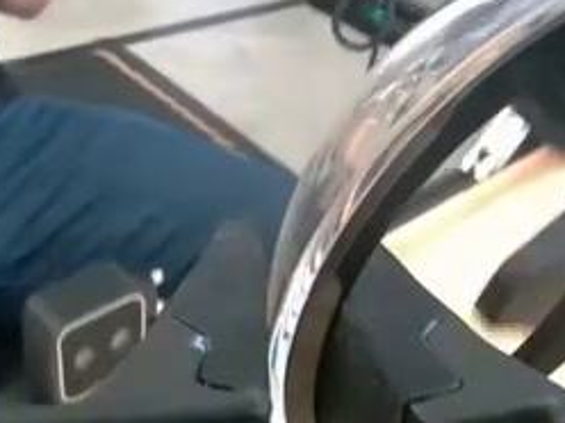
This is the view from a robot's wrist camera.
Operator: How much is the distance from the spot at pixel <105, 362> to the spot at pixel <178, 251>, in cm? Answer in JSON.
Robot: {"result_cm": 29.6}
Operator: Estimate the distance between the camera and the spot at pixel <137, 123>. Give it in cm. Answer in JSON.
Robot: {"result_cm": 67.9}
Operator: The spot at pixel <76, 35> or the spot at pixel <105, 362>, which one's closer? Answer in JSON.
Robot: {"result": "spot at pixel <105, 362>"}
